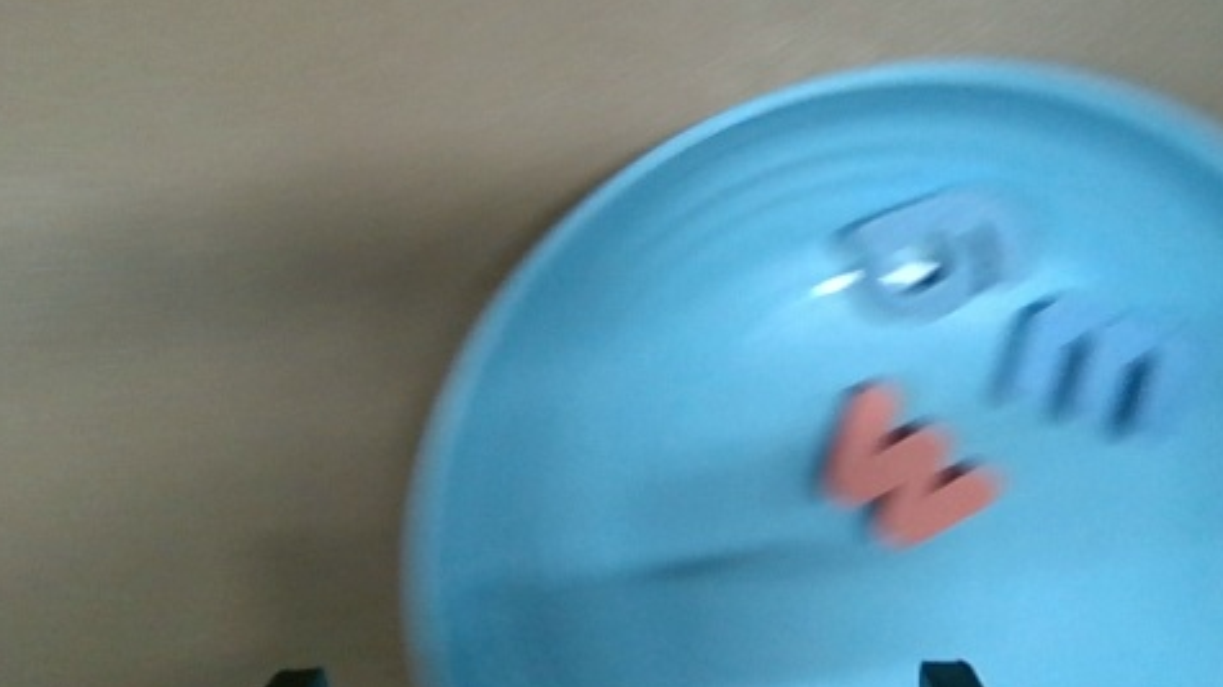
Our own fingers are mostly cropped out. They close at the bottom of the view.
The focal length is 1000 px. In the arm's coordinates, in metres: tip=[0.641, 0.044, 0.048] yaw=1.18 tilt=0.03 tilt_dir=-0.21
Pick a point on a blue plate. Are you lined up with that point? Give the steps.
Blue plate: at (634, 464)
Where the gripper would land: (638, 565)
Gap right in the image ~ 0.001 m
Gap up in the image ~ 0.022 m
Image right, in the arm's axes = (cos(yaw), sin(yaw)) = (cos(1.18), sin(1.18)) = (0.381, 0.925)
Image up, in the arm's axes = (-sin(yaw), cos(yaw)) = (-0.925, 0.381)
Move = gap right * image right + gap up * image up = 0.001 * (0.381, 0.925) + 0.022 * (-0.925, 0.381) = (-0.020, 0.009) m
New position = tip + move = (0.641, 0.044) + (-0.020, 0.009) = (0.621, 0.053) m
Distance to move = sqrt((-0.020)**2 + 0.009**2) = 0.022 m
Lined up (within 0.02 m)? 0.022 >= 0.02, so no
